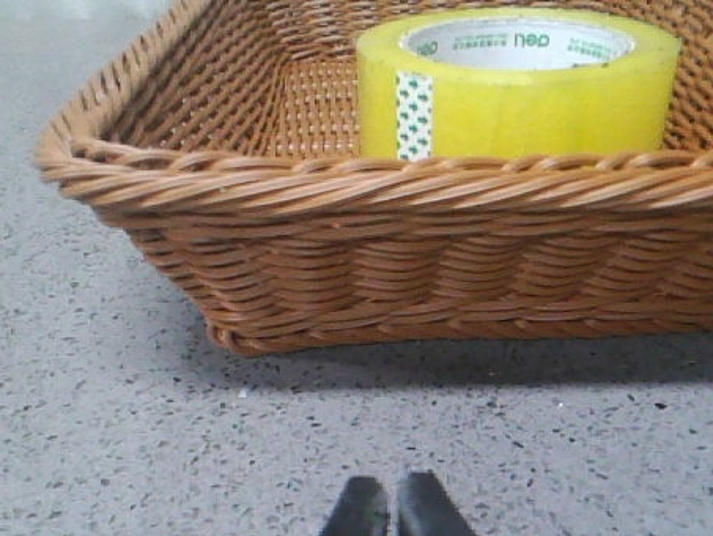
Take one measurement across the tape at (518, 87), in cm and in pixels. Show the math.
Real span ≈ 10.7 cm
Edges: (357, 86), (675, 77)
Span in pixels = sqrt((675 - 357)^2 + (86 - 77)^2) = 318 px
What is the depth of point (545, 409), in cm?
21.3
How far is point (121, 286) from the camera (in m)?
0.269
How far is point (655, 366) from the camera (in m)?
0.228
